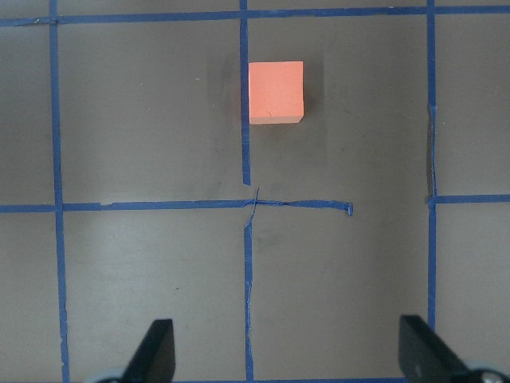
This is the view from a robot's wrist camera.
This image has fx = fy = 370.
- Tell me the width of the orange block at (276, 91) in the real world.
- 2.4 inches
